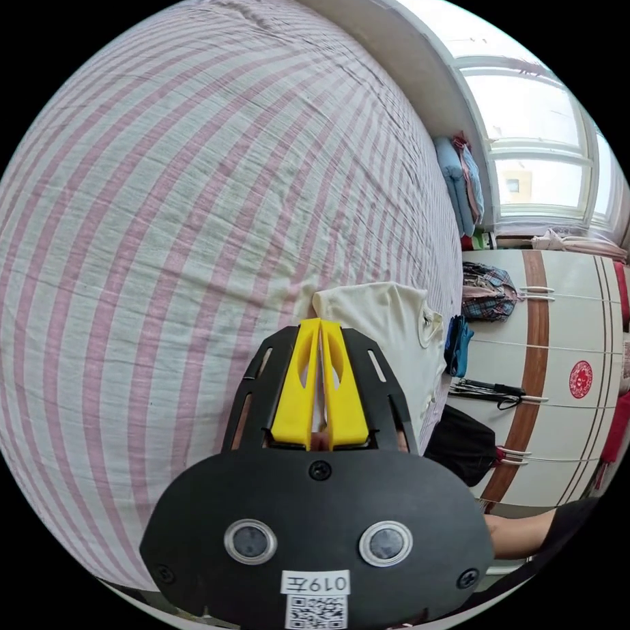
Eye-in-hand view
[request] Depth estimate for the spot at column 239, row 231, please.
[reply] approximately 0.15 meters
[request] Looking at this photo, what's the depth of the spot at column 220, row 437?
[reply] approximately 0.14 meters
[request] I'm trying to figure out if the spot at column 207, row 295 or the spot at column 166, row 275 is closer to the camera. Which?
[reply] the spot at column 166, row 275
